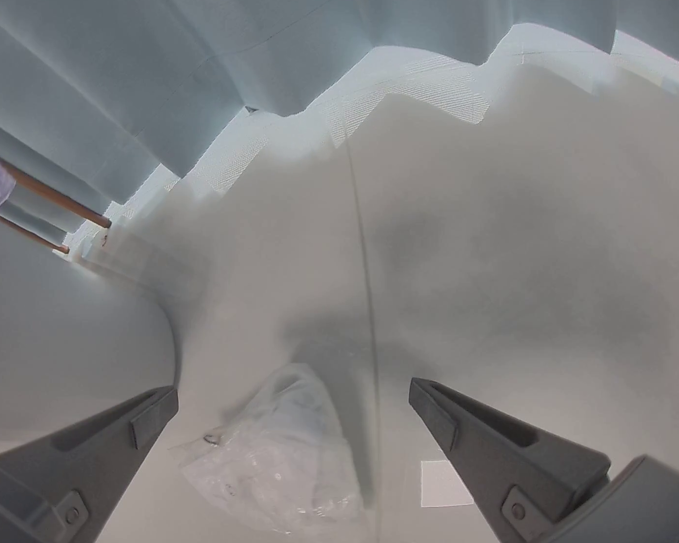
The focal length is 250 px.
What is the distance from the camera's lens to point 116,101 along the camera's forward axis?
19.4 cm

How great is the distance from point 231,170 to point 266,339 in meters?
0.24

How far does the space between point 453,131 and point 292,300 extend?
229 millimetres

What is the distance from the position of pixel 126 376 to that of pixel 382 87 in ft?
1.44

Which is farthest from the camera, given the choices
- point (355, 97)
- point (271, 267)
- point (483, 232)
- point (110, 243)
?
point (110, 243)

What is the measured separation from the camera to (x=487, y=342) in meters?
0.16

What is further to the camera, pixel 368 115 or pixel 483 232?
pixel 368 115

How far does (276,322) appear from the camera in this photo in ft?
0.69

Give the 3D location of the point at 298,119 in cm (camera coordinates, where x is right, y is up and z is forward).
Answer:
(-5.1, 20.6, 30.9)

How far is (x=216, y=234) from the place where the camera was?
275mm

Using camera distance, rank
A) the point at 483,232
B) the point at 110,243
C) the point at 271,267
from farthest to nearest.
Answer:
the point at 110,243 > the point at 271,267 > the point at 483,232

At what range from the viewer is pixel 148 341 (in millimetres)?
204

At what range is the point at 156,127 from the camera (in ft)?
0.83

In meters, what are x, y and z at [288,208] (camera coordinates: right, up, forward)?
(-0.052, 0.065, 0.254)

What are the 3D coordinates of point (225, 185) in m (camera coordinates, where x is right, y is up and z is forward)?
(-0.150, 0.116, 0.304)

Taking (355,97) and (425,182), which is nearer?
(425,182)

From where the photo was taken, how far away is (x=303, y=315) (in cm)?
20.7

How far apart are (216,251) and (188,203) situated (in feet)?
0.41

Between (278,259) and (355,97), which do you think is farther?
(355,97)

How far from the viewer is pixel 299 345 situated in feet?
0.65

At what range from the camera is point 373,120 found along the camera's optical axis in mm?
266

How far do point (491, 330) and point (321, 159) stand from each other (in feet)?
0.75

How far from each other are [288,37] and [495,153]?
0.23m
